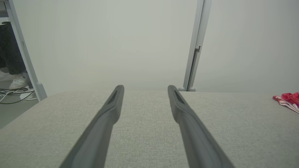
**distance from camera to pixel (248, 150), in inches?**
9 in.

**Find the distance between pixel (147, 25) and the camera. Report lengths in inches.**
24 in.

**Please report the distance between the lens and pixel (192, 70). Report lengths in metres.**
0.72 m.

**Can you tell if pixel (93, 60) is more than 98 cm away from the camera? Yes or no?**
No.

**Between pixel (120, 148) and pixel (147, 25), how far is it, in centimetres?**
58 cm.

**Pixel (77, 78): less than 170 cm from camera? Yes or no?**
Yes.

